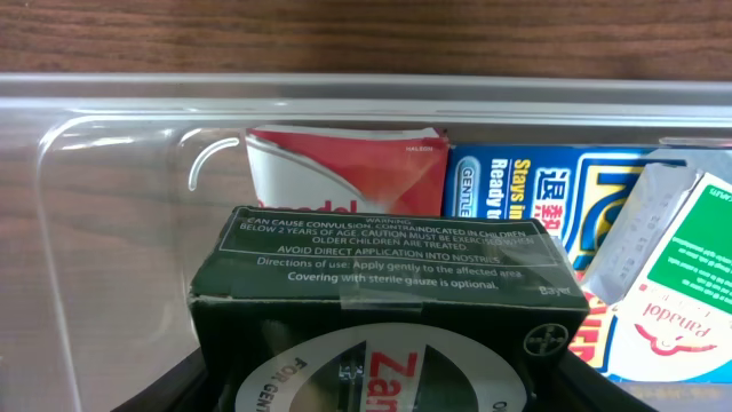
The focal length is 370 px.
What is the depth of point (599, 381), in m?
0.062
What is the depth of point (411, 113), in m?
0.162
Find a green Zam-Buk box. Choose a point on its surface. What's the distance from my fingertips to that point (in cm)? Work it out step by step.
Where the fingertips would meet: pixel (365, 338), depth ≈ 9.5 cm
Green Zam-Buk box: pixel (367, 313), depth ≈ 5.6 cm
Forward = object depth − fingertip depth = 5.6 − 9.5 = -3.9 cm
Right of the fingertips ≈ 0.1 cm
Down from the fingertips ≈ -1.8 cm
Total distance = √(forward² + right² + down²) = √((-3.9)² + 0.1² + (-1.8)²) = 4.3 cm
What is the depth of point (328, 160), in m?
0.124
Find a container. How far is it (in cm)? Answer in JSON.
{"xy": [126, 181], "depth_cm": 16.5}
